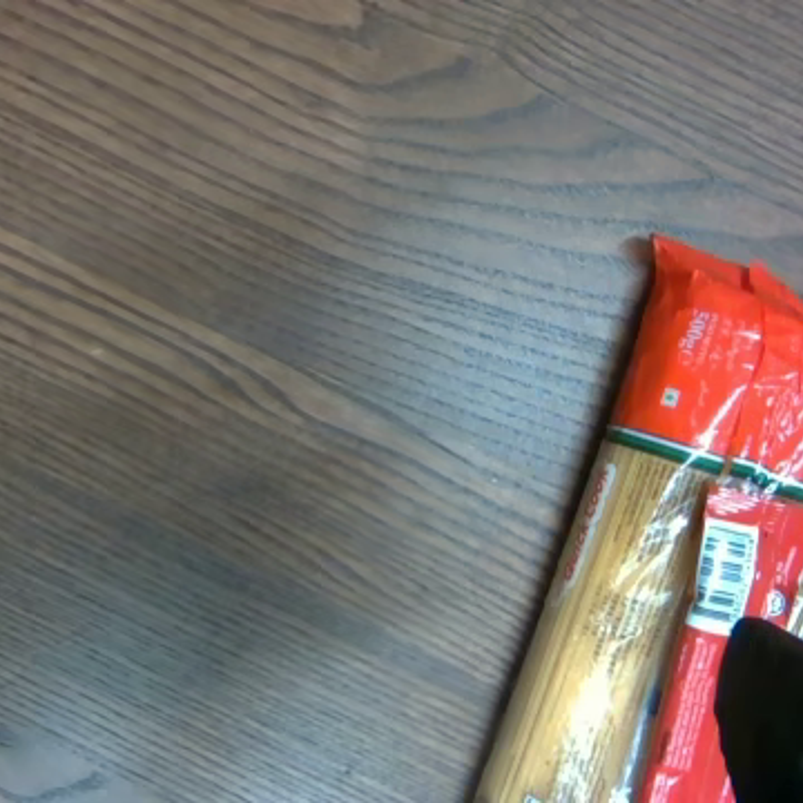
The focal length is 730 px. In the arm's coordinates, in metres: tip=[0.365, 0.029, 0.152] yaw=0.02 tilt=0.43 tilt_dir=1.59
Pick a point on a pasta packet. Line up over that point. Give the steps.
Pasta packet: pixel (759, 393)
Where the gripper would land: (321, 490)
Gap right in the picture ≈ 0.131 m
Gap up in the picture ≈ 0.036 m
Picture right, in the arm's axes = (cos(yaw), sin(yaw)) = (cos(0.02), sin(0.02)) = (1.000, 0.020)
Picture up, in the arm's axes = (-sin(yaw), cos(yaw)) = (-0.020, 1.000)
Move = gap right · picture right + gap up · picture up = 0.131 · (1.000, 0.020) + 0.036 · (-0.020, 1.000) = (0.130, 0.039) m
Goal = tip + move = (0.365, 0.029) + (0.130, 0.039) = (0.495, 0.068) m
Distance to move = √(0.130² + 0.039²) = 0.136 m
Already lined up (within 0.02 m)? 0.136 ≥ 0.02, so no
